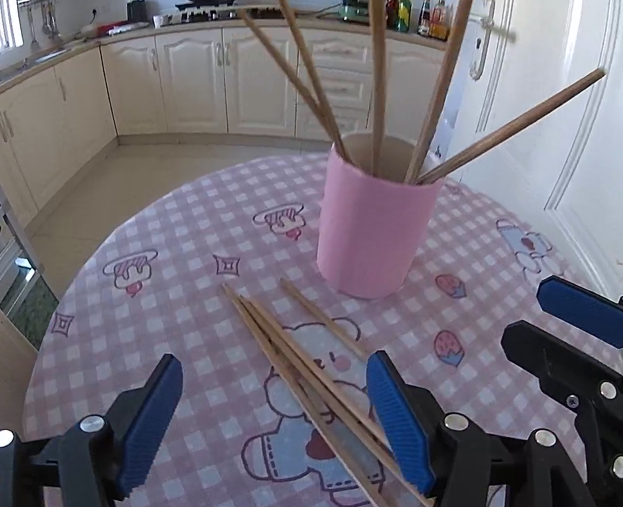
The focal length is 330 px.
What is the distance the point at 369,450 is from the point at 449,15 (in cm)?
196.4

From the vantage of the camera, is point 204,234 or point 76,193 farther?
point 76,193

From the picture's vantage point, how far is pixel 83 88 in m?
1.374

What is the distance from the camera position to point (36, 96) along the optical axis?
1.035m

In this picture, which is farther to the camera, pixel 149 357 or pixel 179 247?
pixel 179 247

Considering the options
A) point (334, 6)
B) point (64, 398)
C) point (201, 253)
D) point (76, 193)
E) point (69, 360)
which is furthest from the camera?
point (334, 6)

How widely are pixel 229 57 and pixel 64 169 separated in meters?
1.075

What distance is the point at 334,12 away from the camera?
1.675 meters

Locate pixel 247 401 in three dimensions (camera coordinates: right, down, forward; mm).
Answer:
(-39, 93, 191)

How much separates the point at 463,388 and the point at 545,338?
0.137 m

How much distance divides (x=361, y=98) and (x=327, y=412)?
174.1 centimetres

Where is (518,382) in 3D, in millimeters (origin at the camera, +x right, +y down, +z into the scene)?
(167, 97, 211)

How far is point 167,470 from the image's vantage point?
0.151 metres

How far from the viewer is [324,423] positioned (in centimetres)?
18.2

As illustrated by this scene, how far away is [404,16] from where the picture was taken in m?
1.403

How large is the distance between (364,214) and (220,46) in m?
1.729

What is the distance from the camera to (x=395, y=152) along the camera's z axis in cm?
23.9

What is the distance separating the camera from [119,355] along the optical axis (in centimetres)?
20.0

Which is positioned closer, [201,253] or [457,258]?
[201,253]

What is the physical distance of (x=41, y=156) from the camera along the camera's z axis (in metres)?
1.185

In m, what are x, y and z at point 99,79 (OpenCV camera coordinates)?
(-1.224, -1.076, 1.496)

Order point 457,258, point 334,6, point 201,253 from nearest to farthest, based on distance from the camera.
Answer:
point 201,253
point 457,258
point 334,6

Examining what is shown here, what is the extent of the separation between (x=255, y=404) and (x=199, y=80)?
1.867 metres
